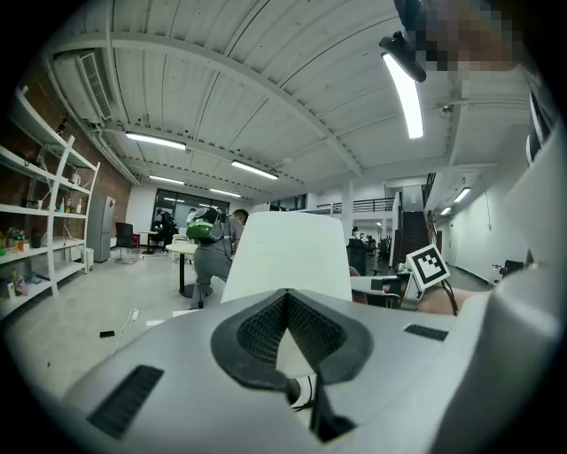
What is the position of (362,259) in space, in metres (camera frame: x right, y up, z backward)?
(1.426, -0.623, -2.183)

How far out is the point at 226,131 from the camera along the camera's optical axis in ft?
6.983

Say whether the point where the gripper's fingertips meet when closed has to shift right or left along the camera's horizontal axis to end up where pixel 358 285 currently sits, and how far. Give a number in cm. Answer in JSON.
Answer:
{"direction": "right", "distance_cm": 13.1}

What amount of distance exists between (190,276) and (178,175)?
3.273m

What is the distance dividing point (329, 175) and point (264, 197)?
8.663ft

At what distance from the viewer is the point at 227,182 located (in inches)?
178.33

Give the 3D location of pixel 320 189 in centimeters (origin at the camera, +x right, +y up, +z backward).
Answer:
(109.4, 108.7, -390.1)

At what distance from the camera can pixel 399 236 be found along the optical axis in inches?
153.13

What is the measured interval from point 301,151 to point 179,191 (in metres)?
4.614

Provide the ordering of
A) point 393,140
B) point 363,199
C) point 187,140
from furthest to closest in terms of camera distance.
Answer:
point 363,199
point 187,140
point 393,140

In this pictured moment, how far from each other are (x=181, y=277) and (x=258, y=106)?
2866 mm

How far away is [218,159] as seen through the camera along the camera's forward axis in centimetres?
309.5

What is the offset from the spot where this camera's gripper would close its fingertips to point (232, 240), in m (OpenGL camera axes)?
(-0.574, -0.118, -1.294)

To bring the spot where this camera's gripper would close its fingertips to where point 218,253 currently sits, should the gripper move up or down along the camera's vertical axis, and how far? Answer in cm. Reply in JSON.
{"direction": "down", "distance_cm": 23.4}

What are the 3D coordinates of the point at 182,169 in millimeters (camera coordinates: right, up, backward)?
(-3355, 1821, -3582)

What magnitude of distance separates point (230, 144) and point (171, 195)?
11.976ft

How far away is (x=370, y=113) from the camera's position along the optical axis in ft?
4.586

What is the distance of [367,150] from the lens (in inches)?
87.91

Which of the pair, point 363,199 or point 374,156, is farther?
point 363,199

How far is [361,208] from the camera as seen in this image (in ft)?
22.417

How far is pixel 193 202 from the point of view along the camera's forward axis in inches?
179.92

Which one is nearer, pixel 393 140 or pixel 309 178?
pixel 393 140

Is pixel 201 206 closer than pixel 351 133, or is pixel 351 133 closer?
pixel 351 133

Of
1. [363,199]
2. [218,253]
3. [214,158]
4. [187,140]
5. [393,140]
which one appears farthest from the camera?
[363,199]

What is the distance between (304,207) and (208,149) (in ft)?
14.726

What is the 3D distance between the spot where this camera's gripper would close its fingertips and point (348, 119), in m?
2.461

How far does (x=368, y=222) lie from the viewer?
666.6 cm
